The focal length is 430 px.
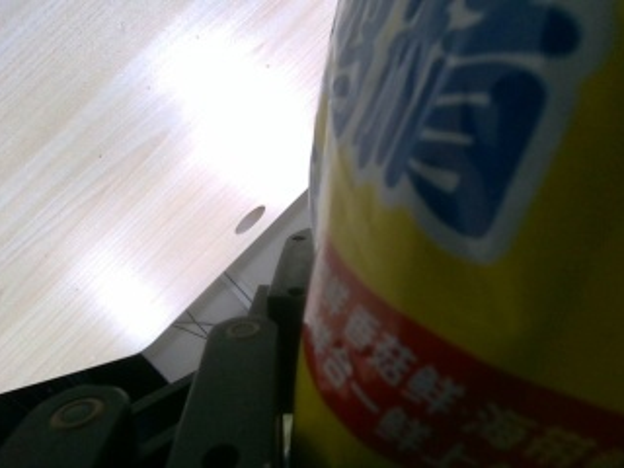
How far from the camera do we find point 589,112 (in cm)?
4.1

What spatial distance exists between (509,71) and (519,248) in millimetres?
19

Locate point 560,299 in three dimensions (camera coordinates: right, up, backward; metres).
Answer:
(0.027, -0.007, -0.045)

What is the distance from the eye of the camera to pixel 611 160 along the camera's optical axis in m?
0.041

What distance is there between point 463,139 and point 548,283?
0.019m

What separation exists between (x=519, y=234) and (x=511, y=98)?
1.5 cm

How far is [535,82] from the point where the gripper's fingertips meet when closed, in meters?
0.073

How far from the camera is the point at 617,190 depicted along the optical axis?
41 mm

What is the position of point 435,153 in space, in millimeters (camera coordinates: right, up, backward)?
(14, 9, -49)

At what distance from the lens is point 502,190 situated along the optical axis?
0.045 metres

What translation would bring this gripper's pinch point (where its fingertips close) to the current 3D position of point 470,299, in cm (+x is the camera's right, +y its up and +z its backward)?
(0.3, -0.1, 6.3)

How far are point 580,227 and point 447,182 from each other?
1.5cm

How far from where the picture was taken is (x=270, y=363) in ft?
0.248

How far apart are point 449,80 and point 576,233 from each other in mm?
22

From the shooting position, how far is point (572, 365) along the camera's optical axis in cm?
4.6

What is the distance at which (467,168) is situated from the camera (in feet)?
0.154

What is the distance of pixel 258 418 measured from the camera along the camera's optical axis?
0.064 metres

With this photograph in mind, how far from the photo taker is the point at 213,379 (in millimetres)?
72

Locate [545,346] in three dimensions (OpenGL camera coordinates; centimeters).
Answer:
(2.6, -1.3, -4.6)
